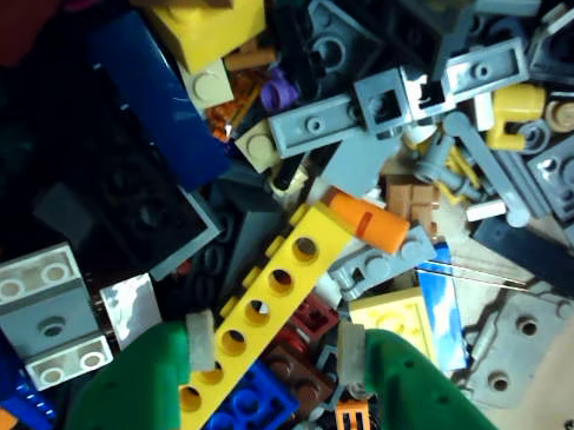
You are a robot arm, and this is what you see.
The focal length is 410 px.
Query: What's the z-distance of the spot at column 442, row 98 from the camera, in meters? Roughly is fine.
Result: 0.12 meters
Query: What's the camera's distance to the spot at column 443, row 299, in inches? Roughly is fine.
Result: 6 inches
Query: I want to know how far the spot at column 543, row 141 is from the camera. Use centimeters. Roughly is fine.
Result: 13 centimeters
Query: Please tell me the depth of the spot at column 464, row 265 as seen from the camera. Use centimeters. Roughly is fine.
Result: 15 centimeters
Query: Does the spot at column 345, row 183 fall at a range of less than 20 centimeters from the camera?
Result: yes
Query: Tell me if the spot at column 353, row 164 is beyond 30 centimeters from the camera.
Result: no
